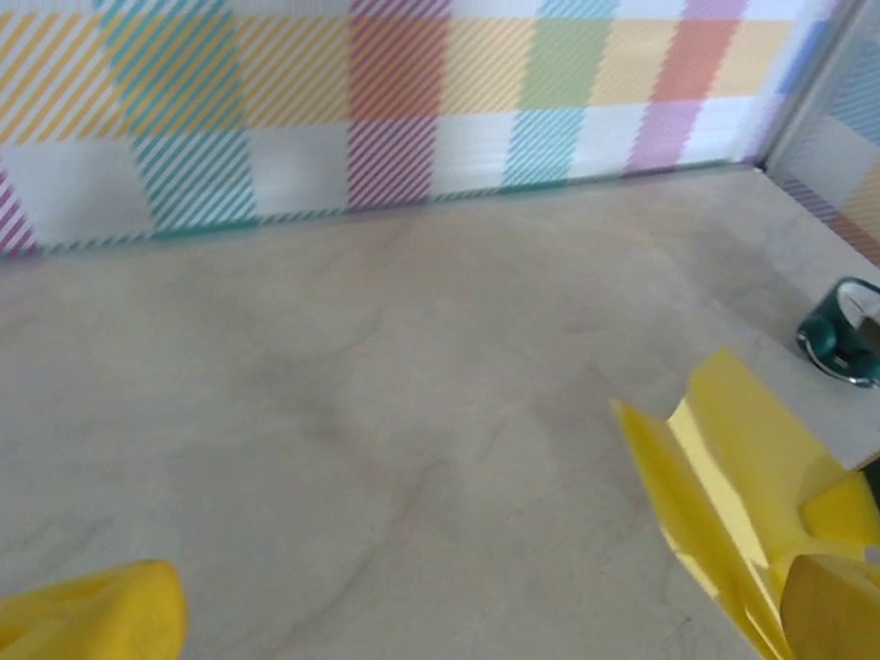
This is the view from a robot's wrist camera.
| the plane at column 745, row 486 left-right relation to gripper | right |
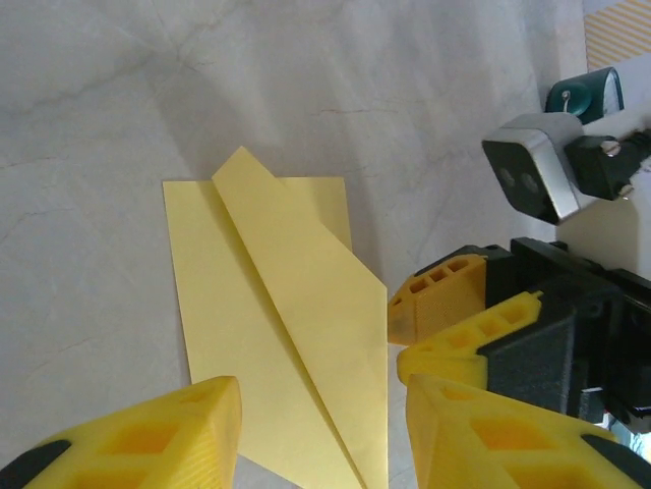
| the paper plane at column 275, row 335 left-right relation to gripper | left |
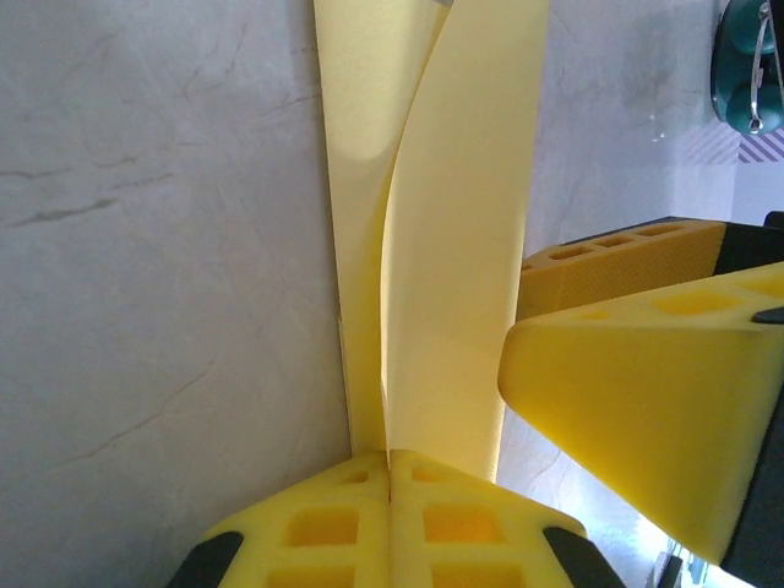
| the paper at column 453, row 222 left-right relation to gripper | right |
